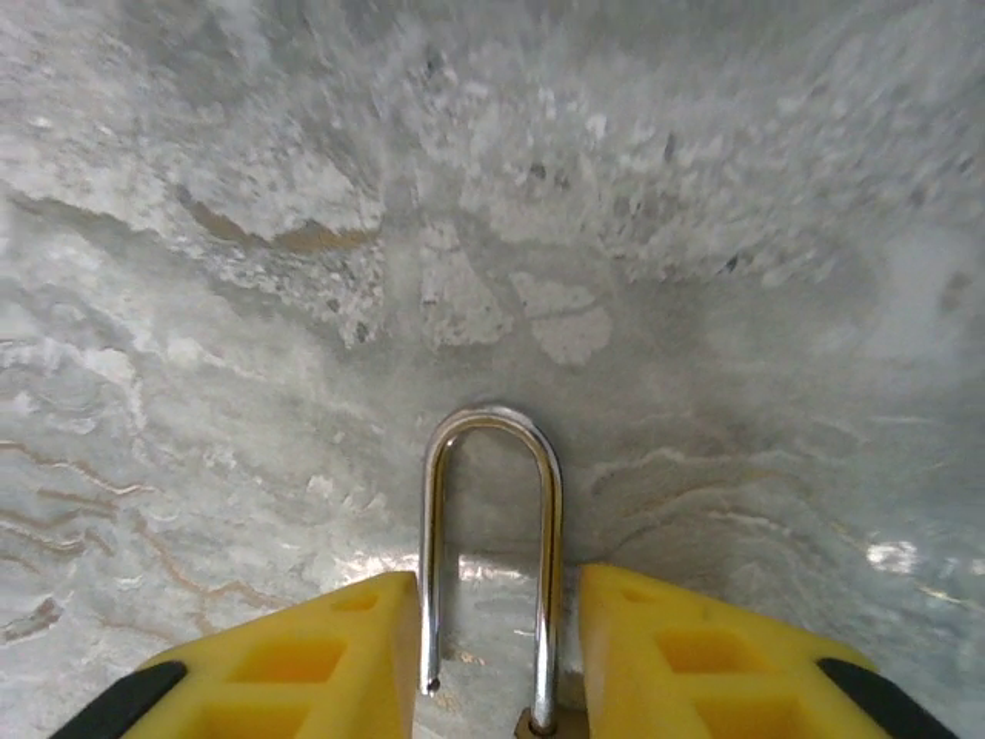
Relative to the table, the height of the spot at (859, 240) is 0 millimetres.
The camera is 89 millimetres above the table.
